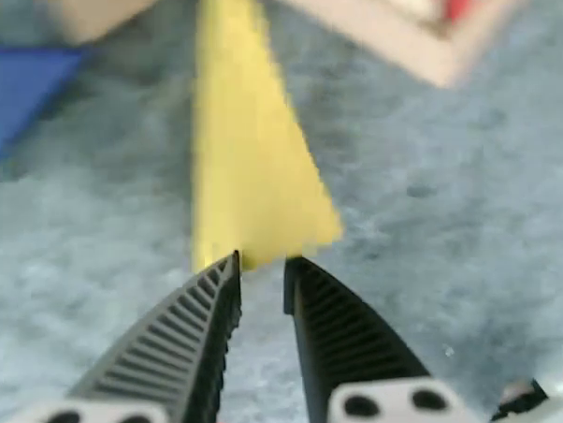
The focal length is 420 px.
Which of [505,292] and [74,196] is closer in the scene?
[74,196]

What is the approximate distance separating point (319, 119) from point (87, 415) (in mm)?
96

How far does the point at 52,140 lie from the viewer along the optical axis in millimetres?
121

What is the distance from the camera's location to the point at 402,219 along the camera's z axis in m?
0.154

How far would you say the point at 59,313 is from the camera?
153 mm

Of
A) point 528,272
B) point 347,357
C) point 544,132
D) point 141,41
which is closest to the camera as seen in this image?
point 347,357

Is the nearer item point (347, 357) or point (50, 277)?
point (347, 357)

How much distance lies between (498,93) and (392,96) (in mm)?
35

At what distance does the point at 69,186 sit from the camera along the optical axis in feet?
0.422

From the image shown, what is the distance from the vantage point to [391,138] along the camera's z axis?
13.6cm

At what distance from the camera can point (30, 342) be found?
0.516ft

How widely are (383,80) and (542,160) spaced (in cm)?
7.0

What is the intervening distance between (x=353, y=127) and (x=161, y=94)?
0.058 meters

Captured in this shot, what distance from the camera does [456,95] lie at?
5.19 inches

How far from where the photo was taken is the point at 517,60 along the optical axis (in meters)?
0.129

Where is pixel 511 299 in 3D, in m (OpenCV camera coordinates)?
(0.101, 0.039, 0.186)

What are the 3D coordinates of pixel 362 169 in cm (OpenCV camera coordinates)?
(2.7, -1.4, 14.1)

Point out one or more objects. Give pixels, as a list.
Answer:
- yellow triangle [241,156]
